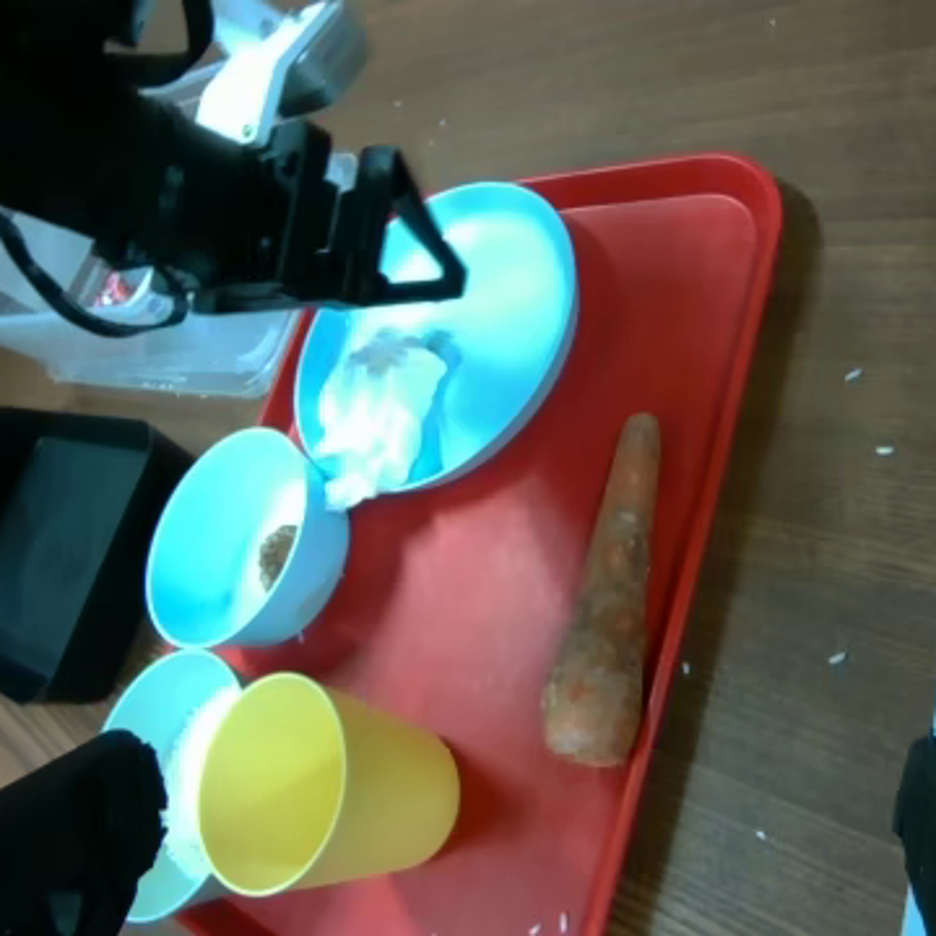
Query: Forward gap along the approach axis between gripper tips and the carrot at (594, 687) (centimetres)?
Result: 17.0 centimeters.
Query: Does the direction the gripper faces take it within 5 centimeters of the carrot?
Result: Nope.
Query: How far should I advance the hand so its fingertips are level with the red tray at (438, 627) (centimetres)?
Result: 25.3 centimeters.
Query: Exercise: find the lateral displacement from the fingertips to the red tray. Use centimetres.
Result: Left 4.2 centimeters.
